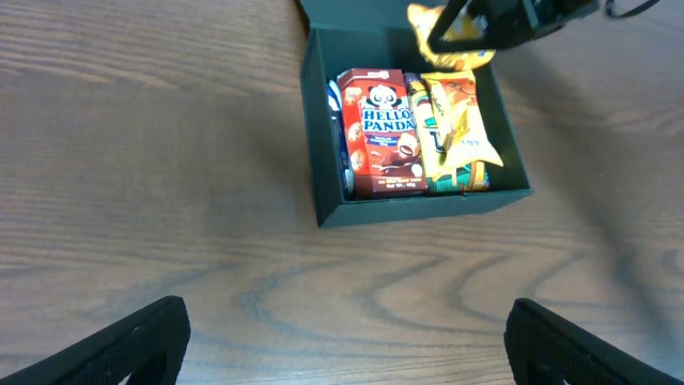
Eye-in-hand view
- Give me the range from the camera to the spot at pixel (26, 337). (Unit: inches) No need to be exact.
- 10in
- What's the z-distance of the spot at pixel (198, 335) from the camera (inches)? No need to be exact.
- 12in
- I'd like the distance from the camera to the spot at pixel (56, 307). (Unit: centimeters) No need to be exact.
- 27cm
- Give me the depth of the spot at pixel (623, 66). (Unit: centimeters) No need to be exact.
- 58cm
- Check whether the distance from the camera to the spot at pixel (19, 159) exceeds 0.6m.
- No
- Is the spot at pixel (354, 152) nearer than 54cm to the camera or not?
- Yes
